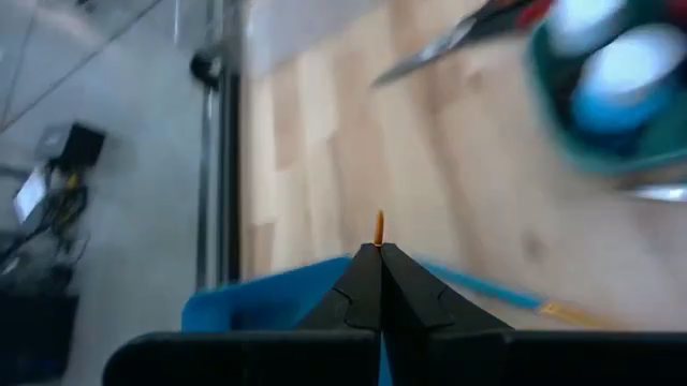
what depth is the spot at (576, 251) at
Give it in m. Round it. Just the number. 0.23
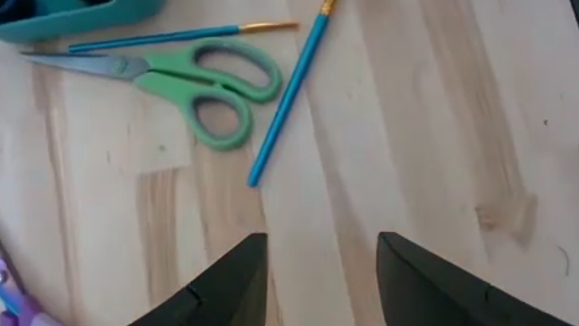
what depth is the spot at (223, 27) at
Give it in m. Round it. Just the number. 0.31
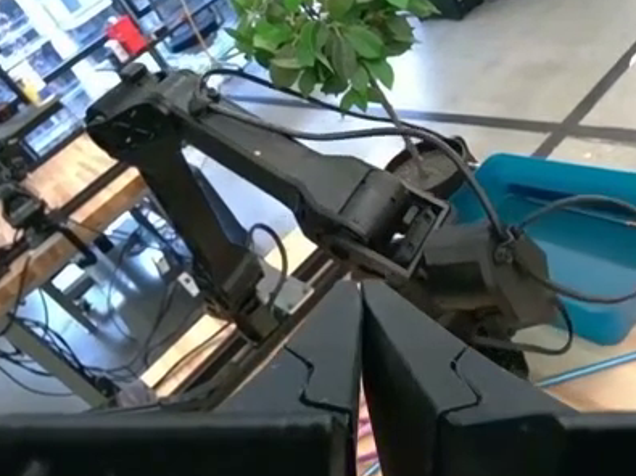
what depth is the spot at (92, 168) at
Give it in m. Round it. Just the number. 1.87
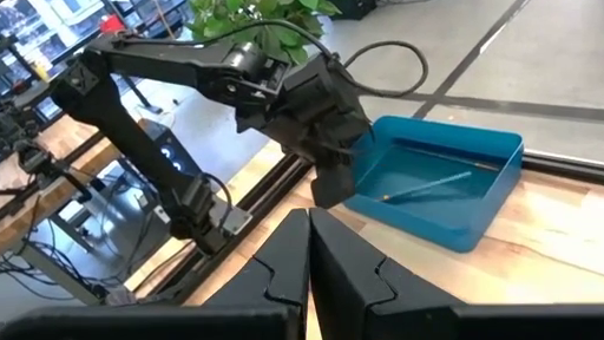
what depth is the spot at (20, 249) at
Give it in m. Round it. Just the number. 1.37
